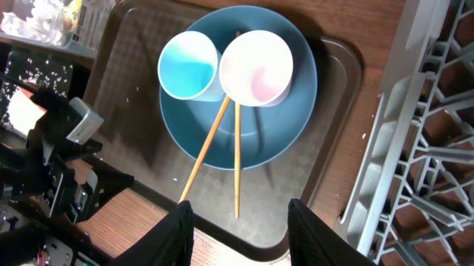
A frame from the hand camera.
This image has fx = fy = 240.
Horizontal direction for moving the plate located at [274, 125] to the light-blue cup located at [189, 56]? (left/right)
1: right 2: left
2
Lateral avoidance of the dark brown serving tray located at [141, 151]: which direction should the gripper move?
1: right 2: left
1
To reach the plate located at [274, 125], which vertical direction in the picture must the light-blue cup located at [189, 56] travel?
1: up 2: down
2
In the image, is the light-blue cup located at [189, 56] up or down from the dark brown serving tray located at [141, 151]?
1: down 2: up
2
